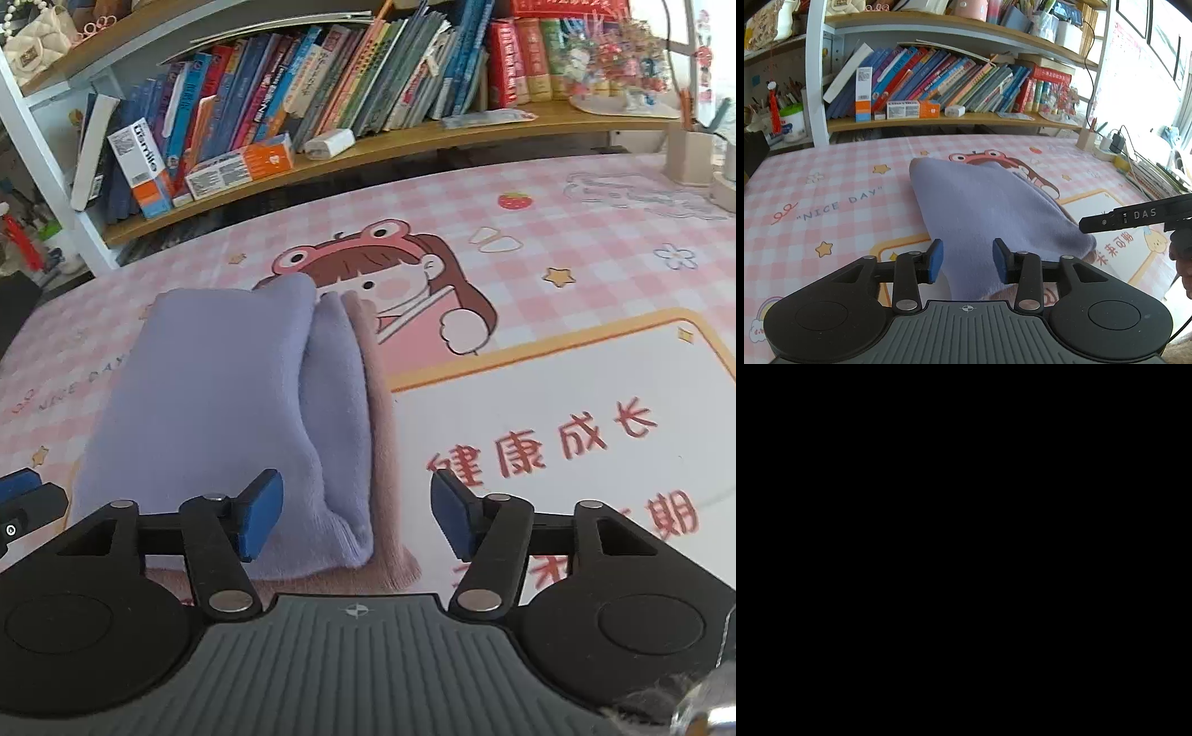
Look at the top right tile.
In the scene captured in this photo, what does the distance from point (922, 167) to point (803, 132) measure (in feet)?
1.450

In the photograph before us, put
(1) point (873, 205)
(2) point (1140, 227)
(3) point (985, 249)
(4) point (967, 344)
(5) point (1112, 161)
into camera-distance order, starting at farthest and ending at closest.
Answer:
(5) point (1112, 161)
(2) point (1140, 227)
(1) point (873, 205)
(3) point (985, 249)
(4) point (967, 344)

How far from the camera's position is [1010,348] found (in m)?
0.042

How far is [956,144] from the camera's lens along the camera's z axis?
51.2 cm

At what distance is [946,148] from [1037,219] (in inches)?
12.23

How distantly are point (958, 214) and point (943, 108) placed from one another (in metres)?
0.461

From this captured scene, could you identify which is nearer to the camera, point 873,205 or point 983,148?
point 873,205

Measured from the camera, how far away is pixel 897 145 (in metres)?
0.466

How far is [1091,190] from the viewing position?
1.400 ft

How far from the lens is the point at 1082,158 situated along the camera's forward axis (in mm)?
584

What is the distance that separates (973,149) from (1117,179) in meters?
0.432

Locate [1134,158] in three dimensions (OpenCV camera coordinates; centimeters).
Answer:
(55.1, -11.4, 52.5)

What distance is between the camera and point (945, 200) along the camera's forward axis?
9.92 inches

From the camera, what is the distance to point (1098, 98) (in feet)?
2.200

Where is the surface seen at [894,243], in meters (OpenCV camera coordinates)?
(-0.093, 0.063, 0.246)

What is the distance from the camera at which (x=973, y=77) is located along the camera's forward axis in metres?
0.573

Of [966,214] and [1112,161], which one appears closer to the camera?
[966,214]

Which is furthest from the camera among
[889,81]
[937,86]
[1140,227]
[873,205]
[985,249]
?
[937,86]

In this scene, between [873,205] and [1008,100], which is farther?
[1008,100]

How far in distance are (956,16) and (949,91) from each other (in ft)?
0.789

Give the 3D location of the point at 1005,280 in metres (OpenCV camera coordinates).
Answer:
(0.018, 0.042, 0.093)

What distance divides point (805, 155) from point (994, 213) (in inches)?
18.37

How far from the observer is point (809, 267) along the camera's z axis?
186 mm
